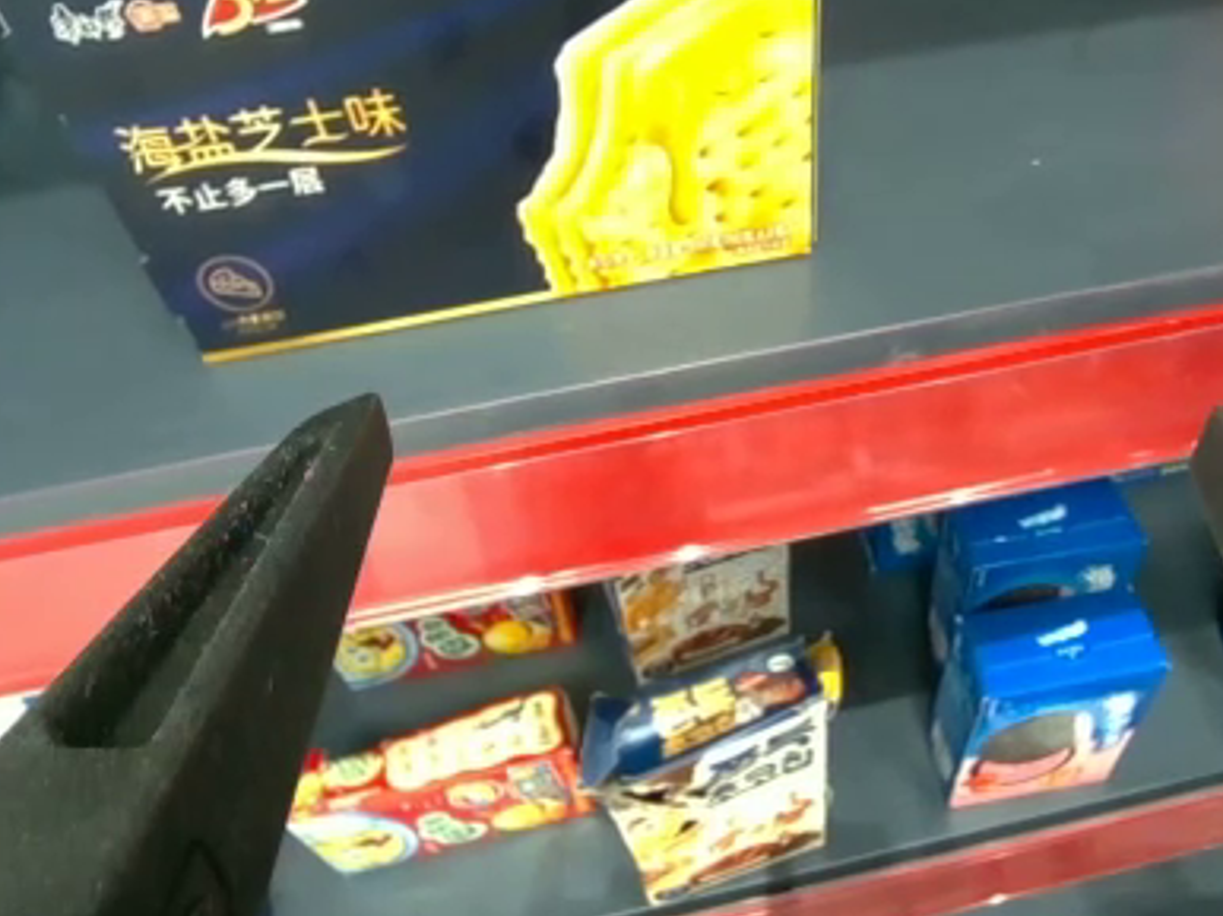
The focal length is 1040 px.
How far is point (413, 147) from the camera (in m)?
0.223
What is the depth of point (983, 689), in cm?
50.3
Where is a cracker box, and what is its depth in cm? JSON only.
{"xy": [457, 134], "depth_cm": 22.3}
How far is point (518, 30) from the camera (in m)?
0.209
